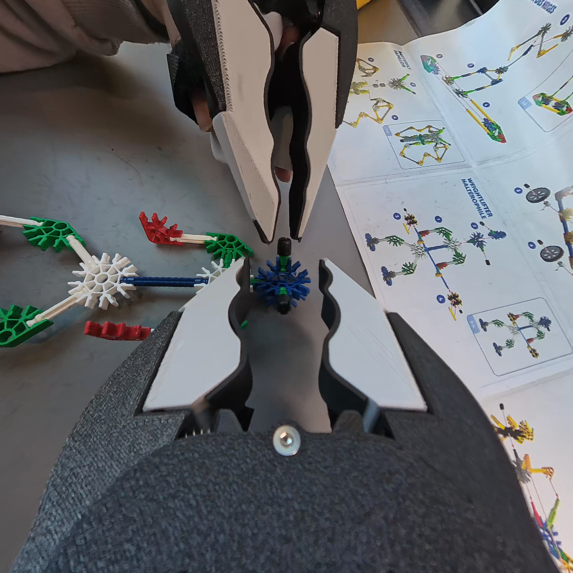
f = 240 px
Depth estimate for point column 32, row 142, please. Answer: 19.5 centimeters
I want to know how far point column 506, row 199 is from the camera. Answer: 22.2 centimeters
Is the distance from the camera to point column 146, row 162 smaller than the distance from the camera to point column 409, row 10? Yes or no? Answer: yes
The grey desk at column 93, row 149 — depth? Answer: 20.0 centimeters
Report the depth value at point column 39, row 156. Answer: 19.2 centimeters
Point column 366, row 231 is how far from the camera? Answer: 20.0 centimeters
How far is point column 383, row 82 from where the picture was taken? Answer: 26.1 centimeters
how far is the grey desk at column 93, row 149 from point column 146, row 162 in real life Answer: 4.5 centimeters
